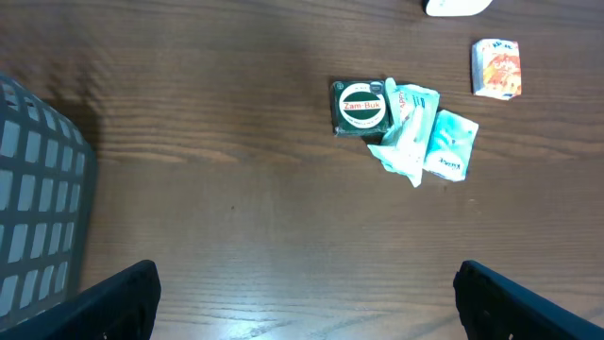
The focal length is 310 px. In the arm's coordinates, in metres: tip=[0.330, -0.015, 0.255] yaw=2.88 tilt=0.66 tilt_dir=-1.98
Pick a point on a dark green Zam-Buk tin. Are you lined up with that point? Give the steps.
Dark green Zam-Buk tin: at (360, 110)
Going straight down, the gripper lands at: (277, 243)
Gap right in the picture ≈ 0.092 m
Gap up in the picture ≈ 0.154 m
Picture right, in the arm's axes = (cos(yaw), sin(yaw)) = (cos(2.88), sin(2.88)) = (-0.966, 0.259)
Picture up, in the arm's axes = (-sin(yaw), cos(yaw)) = (-0.259, -0.966)
Move = gap right × picture right + gap up × picture up = 0.092 × (-0.966, 0.259) + 0.154 × (-0.259, -0.966) = (-0.129, -0.125) m
Target = tip + move = (0.330, -0.015) + (-0.129, -0.125) = (0.201, -0.140) m
Distance to move = √((-0.129)² + (-0.125)²) = 0.180 m
Lined up (within 0.02 m)? 0.180 ≥ 0.02, so no
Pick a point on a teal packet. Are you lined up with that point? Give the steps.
Teal packet: at (456, 128)
Going straight down, the gripper lands at: (277, 243)
Gap right in the picture ≈ 0.209 m
Gap up in the picture ≈ 0.135 m
Picture right, in the arm's axes = (cos(yaw), sin(yaw)) = (cos(2.88), sin(2.88)) = (-0.966, 0.259)
Picture up, in the arm's axes = (-sin(yaw), cos(yaw)) = (-0.259, -0.966)
Move = gap right × picture right + gap up × picture up = 0.209 × (-0.966, 0.259) + 0.135 × (-0.259, -0.966) = (-0.237, -0.076) m
Target = tip + move = (0.330, -0.015) + (-0.237, -0.076) = (0.093, -0.091) m
Distance to move = √((-0.237)² + (-0.076)²) = 0.249 m
Lined up (within 0.02 m)? 0.249 ≥ 0.02, so no
